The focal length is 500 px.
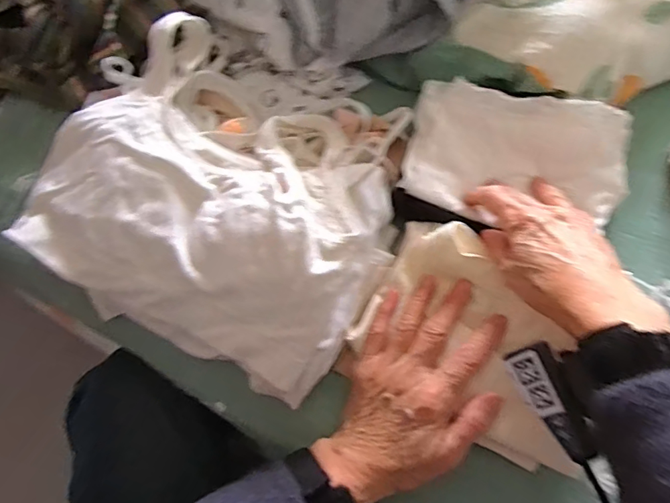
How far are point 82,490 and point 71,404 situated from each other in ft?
0.302

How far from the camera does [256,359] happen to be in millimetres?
381

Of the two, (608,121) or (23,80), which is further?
(23,80)

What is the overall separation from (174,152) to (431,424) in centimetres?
28.5

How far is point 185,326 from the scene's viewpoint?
40.6 centimetres

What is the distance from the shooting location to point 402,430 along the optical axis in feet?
1.202

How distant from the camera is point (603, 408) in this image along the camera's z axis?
268mm

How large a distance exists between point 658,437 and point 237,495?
0.254 meters

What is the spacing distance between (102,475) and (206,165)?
1.017 feet

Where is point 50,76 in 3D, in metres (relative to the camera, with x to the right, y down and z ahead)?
(-0.294, -0.182, 0.492)

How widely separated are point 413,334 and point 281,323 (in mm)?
102

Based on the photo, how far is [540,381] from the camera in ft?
1.035

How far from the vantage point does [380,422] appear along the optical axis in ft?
1.223

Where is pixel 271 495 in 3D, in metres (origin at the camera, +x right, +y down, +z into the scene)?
(-0.044, 0.163, 0.347)

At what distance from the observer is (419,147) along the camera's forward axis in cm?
44.4

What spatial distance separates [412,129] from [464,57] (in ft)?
0.268

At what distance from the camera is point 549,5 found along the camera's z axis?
415mm

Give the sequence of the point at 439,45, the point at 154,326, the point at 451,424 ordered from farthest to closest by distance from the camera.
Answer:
the point at 439,45
the point at 154,326
the point at 451,424

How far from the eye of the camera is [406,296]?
16.15 inches

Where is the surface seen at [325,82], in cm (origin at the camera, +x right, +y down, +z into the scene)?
(-1.0, -16.8, 48.3)

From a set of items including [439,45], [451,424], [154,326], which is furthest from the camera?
[439,45]

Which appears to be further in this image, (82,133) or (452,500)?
(452,500)

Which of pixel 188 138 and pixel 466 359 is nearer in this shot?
pixel 466 359
